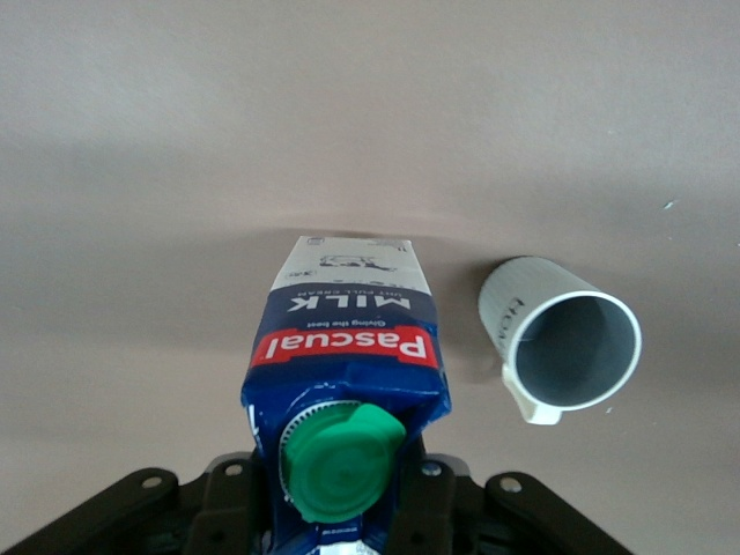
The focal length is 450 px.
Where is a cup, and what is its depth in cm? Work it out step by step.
Pixel: (567, 338)
Endpoints: (523, 257), (596, 403)
Size in pixels = sqrt((596 - 523)^2 + (403 - 257)^2) = 163 px
Physical size: about 11.4 cm
Depth = focal length * physical size / size in pixels = 450 * 11.4 / 163 = 31.5 cm
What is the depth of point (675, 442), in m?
0.409
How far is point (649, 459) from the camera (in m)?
0.415
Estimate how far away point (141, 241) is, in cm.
34.8
